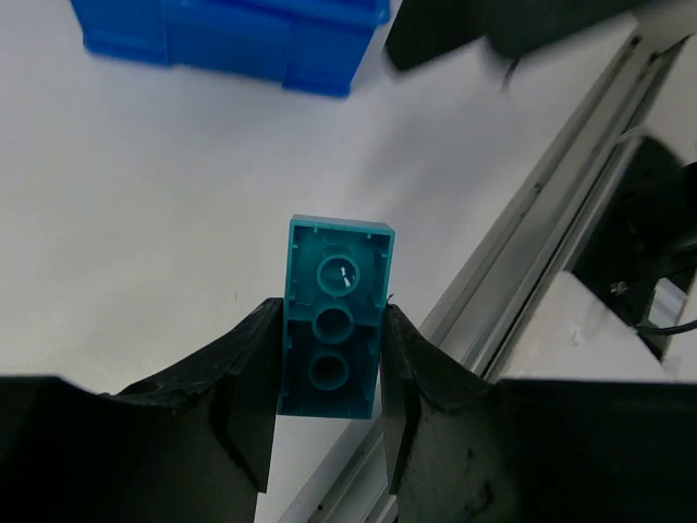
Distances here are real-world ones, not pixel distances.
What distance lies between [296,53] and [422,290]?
0.187m

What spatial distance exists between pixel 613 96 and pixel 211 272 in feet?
1.508

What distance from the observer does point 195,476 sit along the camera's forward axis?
66mm

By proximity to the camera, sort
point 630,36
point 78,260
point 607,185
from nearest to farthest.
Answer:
point 78,260 → point 607,185 → point 630,36

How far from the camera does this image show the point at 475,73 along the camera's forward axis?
394mm

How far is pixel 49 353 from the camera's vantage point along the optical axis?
0.771 feet

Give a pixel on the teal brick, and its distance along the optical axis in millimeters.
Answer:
(332, 315), 135 millimeters

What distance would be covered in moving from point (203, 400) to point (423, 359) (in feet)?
0.153

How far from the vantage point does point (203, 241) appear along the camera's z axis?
277mm

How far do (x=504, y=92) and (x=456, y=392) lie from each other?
0.397 m

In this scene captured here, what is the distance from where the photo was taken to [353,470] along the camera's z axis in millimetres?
268

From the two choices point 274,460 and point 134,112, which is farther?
point 134,112

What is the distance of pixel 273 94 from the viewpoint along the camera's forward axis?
0.324 metres

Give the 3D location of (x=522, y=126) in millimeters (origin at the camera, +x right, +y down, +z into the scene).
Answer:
(161, -128, 394)

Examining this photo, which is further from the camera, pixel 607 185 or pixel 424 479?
pixel 607 185

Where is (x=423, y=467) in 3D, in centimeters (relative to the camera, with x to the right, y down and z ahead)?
(1.1, 3.0, 6.2)

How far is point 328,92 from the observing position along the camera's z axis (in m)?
0.332

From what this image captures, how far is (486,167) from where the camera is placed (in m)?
0.367
